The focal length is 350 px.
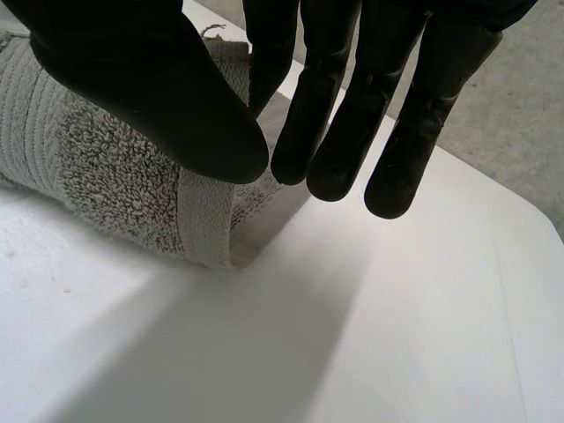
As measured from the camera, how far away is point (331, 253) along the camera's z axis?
23.7 cm

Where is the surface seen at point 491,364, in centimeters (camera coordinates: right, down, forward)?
(13.6, 10.0, 22.1)

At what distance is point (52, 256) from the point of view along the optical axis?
5.91 inches

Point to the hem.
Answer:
[205,218]

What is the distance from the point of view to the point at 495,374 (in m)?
0.215

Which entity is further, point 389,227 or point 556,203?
point 556,203

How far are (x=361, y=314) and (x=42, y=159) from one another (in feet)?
0.592

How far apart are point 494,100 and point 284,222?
19.97 inches

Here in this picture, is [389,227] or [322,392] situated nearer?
[322,392]

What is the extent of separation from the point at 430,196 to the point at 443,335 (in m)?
0.211

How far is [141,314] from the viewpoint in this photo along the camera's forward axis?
0.148 metres

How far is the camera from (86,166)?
0.465 ft

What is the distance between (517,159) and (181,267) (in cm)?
61.1

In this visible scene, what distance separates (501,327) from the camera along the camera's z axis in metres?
0.259

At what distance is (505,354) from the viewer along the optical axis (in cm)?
23.5

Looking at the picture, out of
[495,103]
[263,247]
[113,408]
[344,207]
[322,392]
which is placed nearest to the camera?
[113,408]

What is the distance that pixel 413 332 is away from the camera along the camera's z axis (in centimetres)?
21.1

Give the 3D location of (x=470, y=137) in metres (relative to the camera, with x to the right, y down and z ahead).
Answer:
(0.328, -0.121, 0.591)
